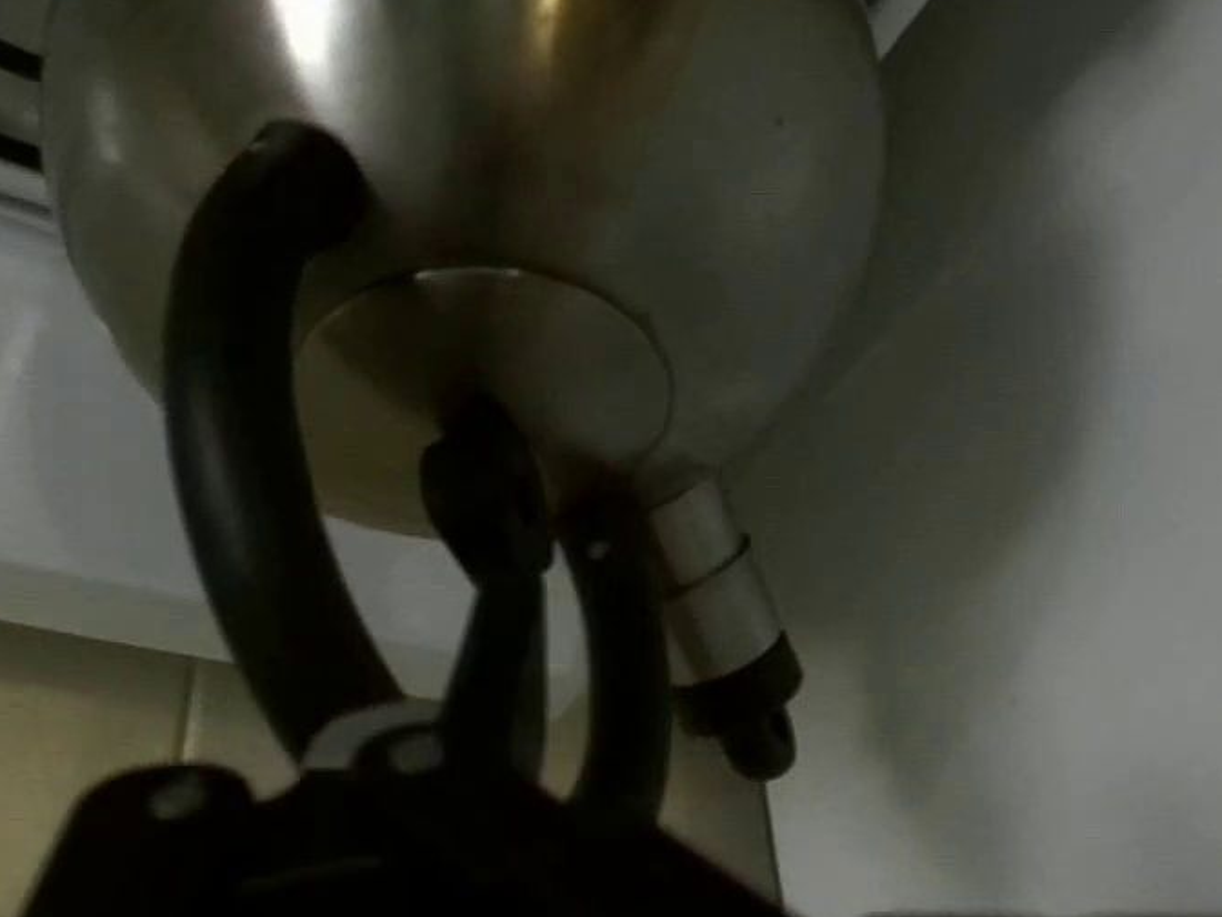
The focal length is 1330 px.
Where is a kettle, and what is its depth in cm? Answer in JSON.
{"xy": [477, 31], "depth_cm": 23.1}
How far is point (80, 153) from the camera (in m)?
0.265
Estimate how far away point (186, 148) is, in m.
0.247
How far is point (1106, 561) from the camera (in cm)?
39.4
